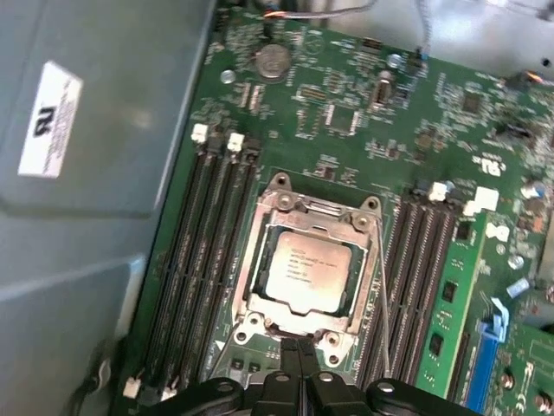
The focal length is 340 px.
Estimate the distance from the camera to the white printed label.
Approximately 3.6 in.
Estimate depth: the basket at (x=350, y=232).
Basket not found.
Would the green motherboard at (x=346, y=113) be farther from the viewpoint than the spot at pixel (x=61, y=245)? (yes/no)
Yes.
